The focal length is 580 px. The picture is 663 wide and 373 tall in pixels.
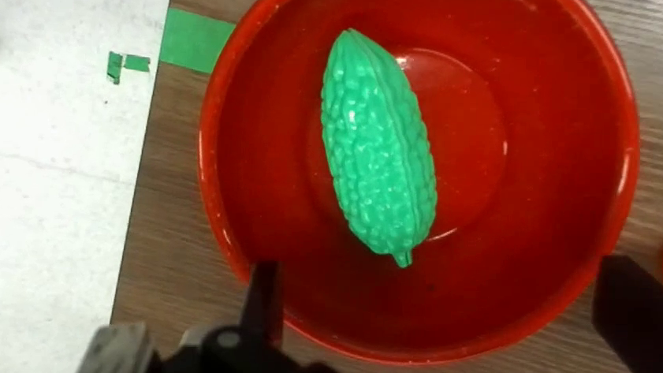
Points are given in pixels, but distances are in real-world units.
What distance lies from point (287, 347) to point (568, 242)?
0.15 metres

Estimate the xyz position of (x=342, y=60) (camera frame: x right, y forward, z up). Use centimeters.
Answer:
(0.4, 22.7, 4.9)

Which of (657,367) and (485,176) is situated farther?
(485,176)

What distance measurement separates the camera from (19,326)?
1071mm

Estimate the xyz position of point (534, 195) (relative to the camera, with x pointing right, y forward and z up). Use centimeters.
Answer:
(8.4, 23.9, -0.4)

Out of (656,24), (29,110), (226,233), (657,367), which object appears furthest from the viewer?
(29,110)

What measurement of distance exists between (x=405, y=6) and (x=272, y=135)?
0.247ft

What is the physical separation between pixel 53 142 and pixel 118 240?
0.668ft

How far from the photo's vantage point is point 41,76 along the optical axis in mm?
1009

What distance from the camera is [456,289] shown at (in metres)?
0.24

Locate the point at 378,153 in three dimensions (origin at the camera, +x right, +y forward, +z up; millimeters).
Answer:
(18, 221, 13)

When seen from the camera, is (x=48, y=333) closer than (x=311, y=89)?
No

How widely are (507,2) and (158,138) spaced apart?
164 millimetres

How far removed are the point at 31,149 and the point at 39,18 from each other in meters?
0.22

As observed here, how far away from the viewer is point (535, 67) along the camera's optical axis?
229 millimetres

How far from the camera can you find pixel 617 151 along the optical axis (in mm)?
204

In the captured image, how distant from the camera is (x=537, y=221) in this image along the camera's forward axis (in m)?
0.23

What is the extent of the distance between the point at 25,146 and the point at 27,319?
1.054ft

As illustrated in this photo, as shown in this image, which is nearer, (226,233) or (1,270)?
(226,233)

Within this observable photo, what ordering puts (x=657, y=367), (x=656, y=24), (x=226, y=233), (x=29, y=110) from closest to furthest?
(x=657, y=367) < (x=226, y=233) < (x=656, y=24) < (x=29, y=110)

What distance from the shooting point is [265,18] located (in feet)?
0.69

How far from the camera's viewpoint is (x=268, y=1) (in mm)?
209

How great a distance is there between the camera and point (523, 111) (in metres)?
0.24
